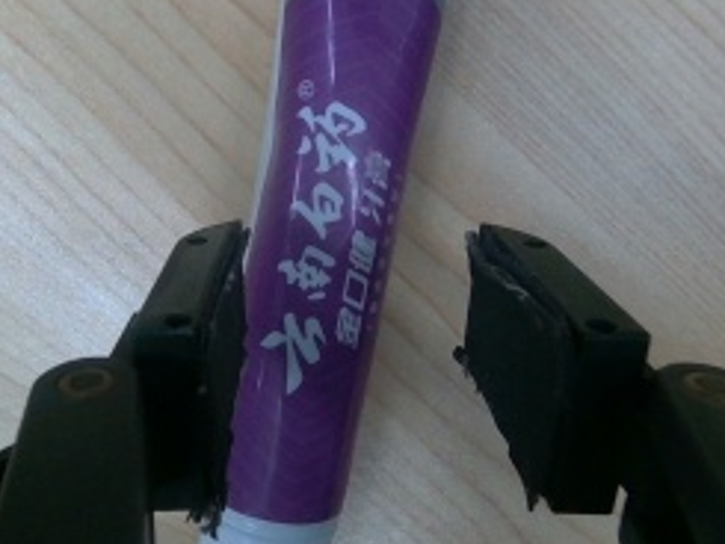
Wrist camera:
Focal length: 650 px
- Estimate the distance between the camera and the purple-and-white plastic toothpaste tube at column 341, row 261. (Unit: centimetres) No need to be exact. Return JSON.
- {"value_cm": 12}
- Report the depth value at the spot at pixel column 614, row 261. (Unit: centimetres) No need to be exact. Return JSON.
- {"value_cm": 16}
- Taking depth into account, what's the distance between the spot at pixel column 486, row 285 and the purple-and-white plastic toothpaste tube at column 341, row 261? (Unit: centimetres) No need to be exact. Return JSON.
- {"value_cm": 3}
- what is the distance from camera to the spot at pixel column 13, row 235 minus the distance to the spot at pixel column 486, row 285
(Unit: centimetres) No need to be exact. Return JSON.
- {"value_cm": 4}
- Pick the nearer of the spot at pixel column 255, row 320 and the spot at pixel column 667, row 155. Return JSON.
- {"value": "spot at pixel column 255, row 320"}
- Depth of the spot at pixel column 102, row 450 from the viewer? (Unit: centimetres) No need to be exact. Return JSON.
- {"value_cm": 6}
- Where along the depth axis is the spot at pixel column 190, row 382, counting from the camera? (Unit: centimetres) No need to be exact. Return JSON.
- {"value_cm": 7}
